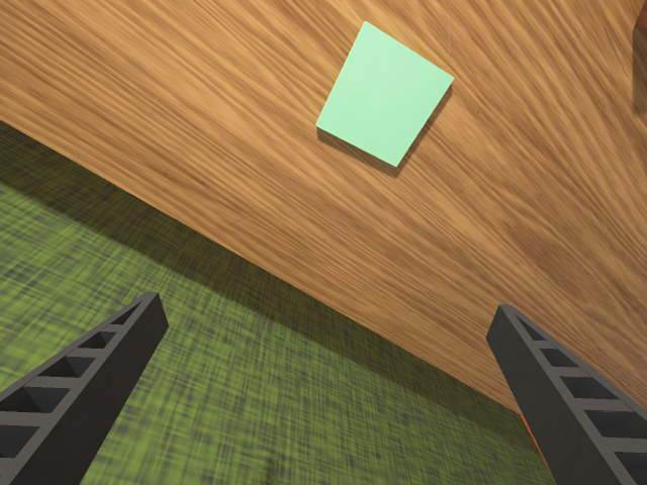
The gripper needs to line up with the tile at pixel <382, 96>; what side-to-side move does that take?
(A) right: 3.6 centimeters
(B) left: 3.6 centimeters
A

How far the fingers are from pixel <298, 399>?
(A) 19.1 centimeters
(B) 35.8 centimeters
B

To get the tool pointing straight at pixel <157, 9>, which way do I go and by how much?
(A) left: 11.1 centimeters, up: 9.7 centimeters
(B) left: 11.1 centimeters, down: 9.7 centimeters
(C) right: 11.1 centimeters, down: 9.7 centimeters
(D) right: 11.1 centimeters, up: 9.7 centimeters
A

Is pixel <175, 357> within a radius of 50 centimeters around the gripper fingertips?
(A) Yes
(B) No
A

Along the approach direction, how far is the tile at pixel <382, 96> past the fingertips?
(A) 150.0 centimeters
(B) 72.6 centimeters
(C) 35.2 centimeters
(D) 17.0 centimeters
D

